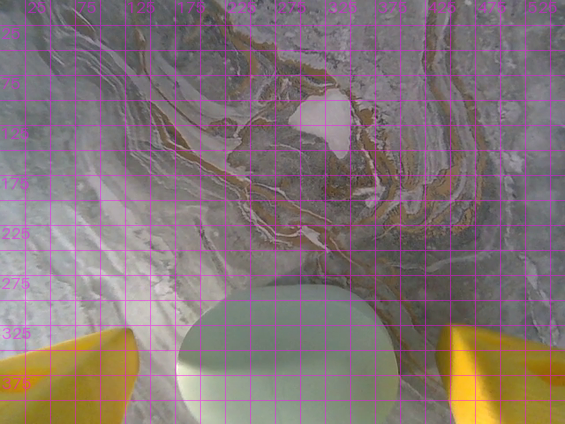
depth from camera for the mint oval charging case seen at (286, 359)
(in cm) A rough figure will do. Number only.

9

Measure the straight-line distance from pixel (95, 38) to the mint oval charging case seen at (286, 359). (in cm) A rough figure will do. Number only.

12

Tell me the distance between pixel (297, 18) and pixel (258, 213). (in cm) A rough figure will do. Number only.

6

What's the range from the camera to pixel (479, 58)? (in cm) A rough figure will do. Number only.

10

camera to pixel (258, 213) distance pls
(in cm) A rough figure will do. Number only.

11

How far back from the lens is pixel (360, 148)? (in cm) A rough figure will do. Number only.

11

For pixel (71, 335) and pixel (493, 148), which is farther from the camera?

pixel (71, 335)

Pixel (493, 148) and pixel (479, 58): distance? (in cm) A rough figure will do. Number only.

3

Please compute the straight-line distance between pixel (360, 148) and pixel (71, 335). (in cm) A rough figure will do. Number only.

12

